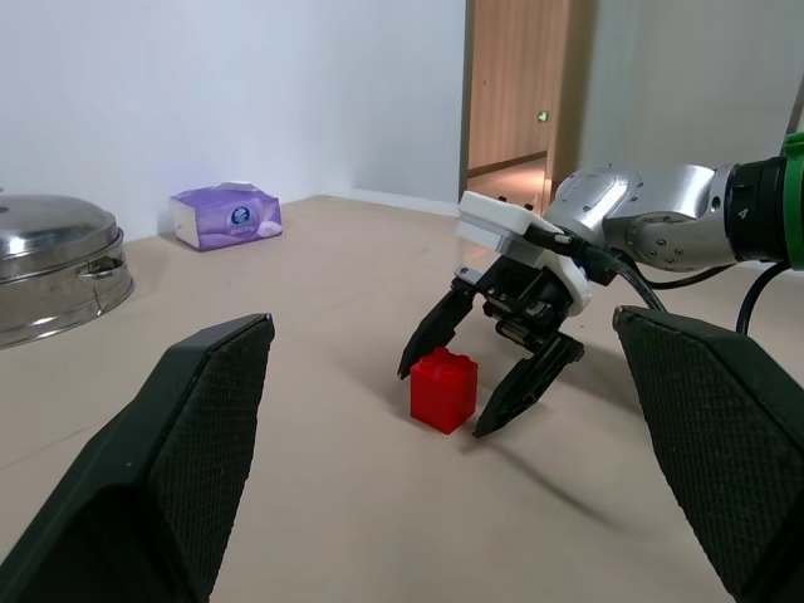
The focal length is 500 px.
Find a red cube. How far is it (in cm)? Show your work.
Pixel: (442, 377)
Opposite edges: (444, 348), (444, 432)
Size in pixels = 432 - 348 = 84 px
Real size ≈ 5.2 cm
Distance = focal length · real size / size in pixels = 500 · 5.2 / 84 = 31.0 cm
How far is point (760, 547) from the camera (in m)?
0.06
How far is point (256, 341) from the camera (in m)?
0.09
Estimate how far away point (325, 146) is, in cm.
92.4
